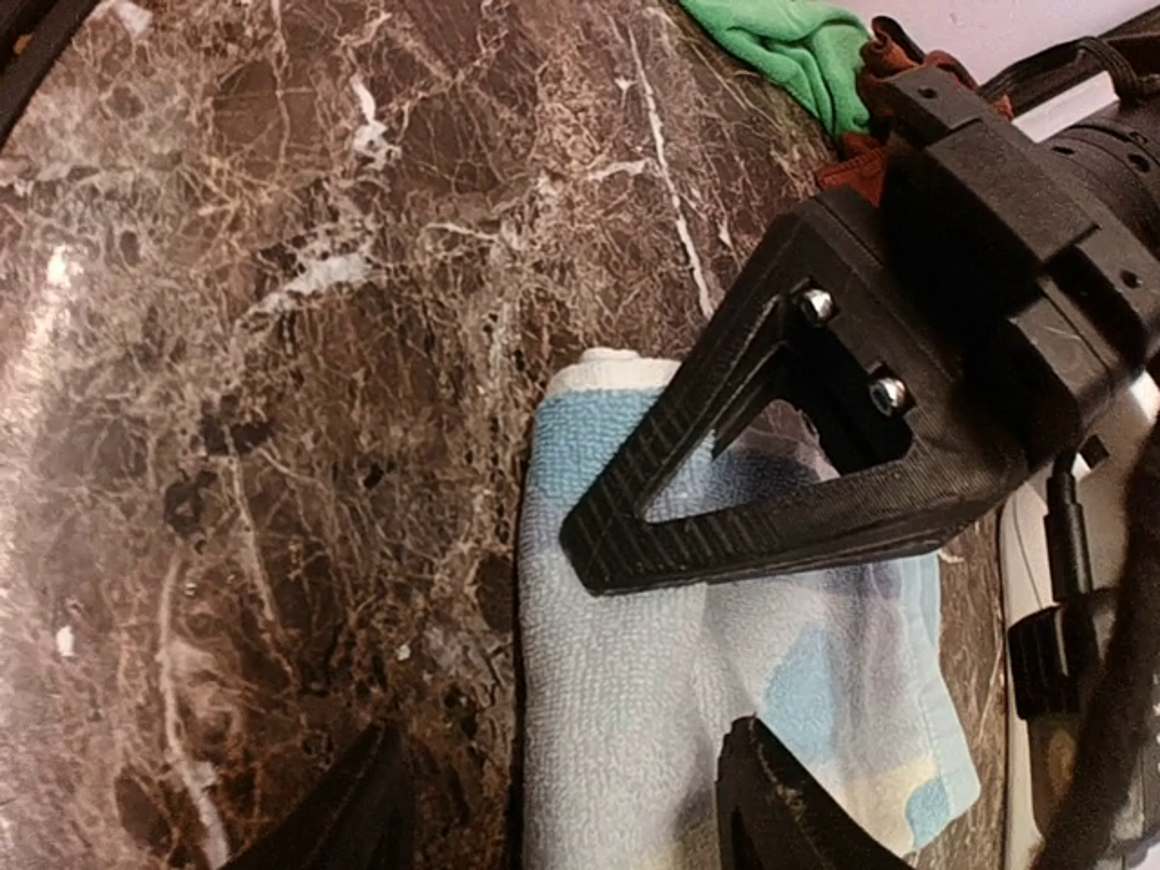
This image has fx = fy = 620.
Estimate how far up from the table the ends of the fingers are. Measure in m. 0.030
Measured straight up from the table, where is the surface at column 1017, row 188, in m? 0.110
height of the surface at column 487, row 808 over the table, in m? 0.000
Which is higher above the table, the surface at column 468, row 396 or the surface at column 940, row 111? surface at column 940, row 111
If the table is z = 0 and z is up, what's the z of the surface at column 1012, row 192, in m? 0.109
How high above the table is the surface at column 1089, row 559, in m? 0.100
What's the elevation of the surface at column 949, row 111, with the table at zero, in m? 0.106
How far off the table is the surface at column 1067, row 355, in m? 0.108
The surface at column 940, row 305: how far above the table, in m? 0.088
